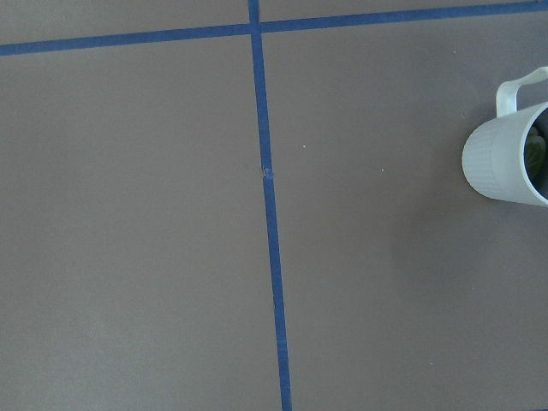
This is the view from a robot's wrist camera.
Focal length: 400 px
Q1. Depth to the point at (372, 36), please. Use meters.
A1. That's 0.372 m.

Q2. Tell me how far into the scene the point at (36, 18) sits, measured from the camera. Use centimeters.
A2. It's 36.9 cm away.

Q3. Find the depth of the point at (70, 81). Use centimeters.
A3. Depth: 37.3 cm.

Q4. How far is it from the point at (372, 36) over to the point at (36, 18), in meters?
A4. 0.314 m

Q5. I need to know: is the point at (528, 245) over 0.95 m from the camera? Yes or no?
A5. No.

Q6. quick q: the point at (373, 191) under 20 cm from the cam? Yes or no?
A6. No.

